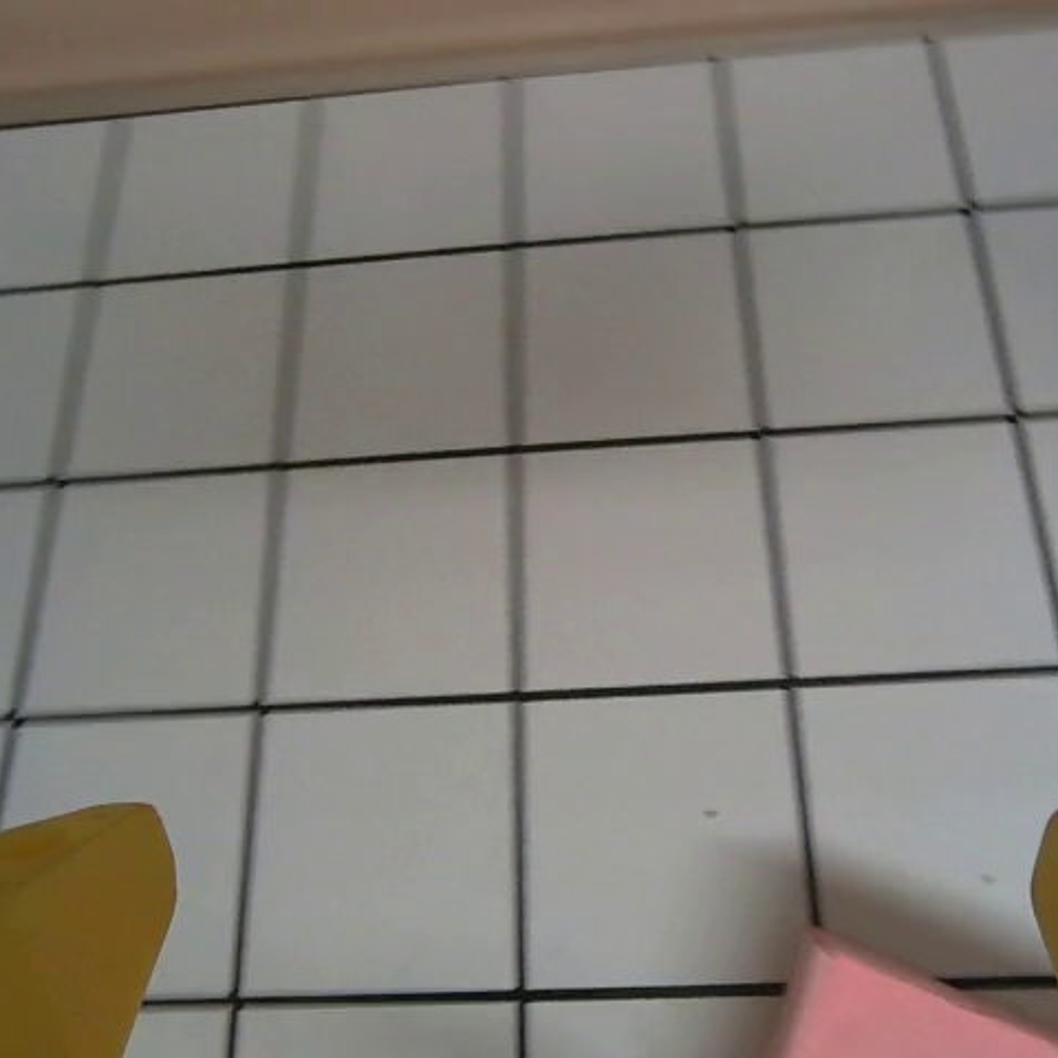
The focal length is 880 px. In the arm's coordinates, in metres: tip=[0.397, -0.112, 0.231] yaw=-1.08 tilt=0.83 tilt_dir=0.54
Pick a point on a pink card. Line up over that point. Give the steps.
Pink card: at (854, 1003)
Going straight down, the gripper lands at: (630, 864)
Gap right in the image ≈ 0.070 m
Gap up in the image ≈ -0.041 m
Image right, in the arm's axes = (cos(yaw), sin(yaw)) = (cos(-1.08), sin(-1.08)) = (0.471, -0.882)
Image up, in the arm's axes = (-sin(yaw), cos(yaw)) = (0.882, 0.471)
Move = gap right × image right + gap up × image up = 0.070 × (0.471, -0.882) + (-0.041) × (0.882, 0.471) = (-0.003, -0.081) m
New position = tip + move = (0.397, -0.112) + (-0.003, -0.081) = (0.394, -0.193) m
Length of the move = √((-0.003)² + (-0.081)²) = 0.081 m
Lined up to begin with (within 0.02 m)? 0.081 ≥ 0.02, so no
